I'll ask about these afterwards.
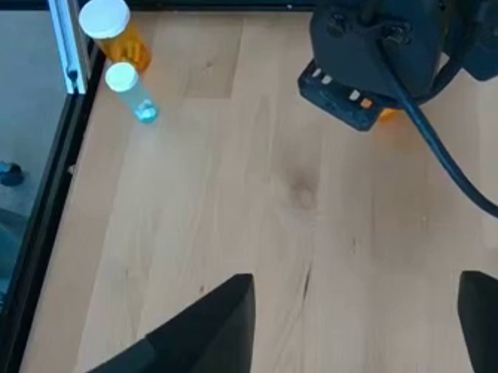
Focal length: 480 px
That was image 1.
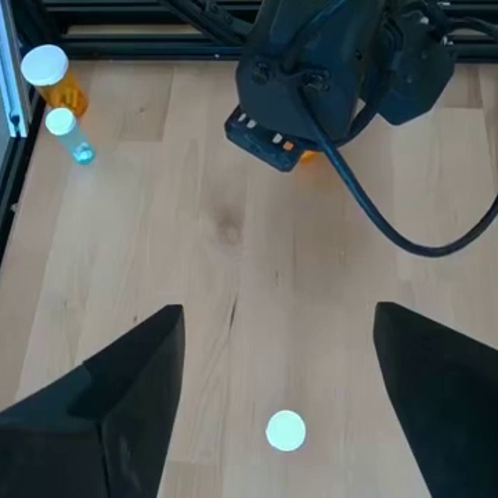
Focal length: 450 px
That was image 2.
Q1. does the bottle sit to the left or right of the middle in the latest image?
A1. left

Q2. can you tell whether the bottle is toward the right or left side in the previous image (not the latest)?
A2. left

